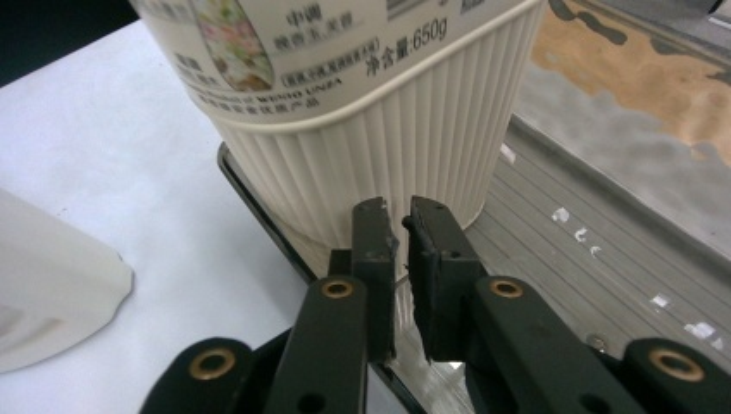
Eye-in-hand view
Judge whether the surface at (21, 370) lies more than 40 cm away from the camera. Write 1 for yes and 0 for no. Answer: 0
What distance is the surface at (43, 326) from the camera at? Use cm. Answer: The depth is 15.5 cm.
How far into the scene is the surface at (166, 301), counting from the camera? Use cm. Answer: Maybe 18.5 cm.
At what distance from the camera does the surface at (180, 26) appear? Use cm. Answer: Close to 4.9 cm.
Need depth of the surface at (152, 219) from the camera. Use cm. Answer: Roughly 21.0 cm from the viewpoint.
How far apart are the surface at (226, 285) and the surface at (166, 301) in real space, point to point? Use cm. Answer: It's about 3.1 cm.
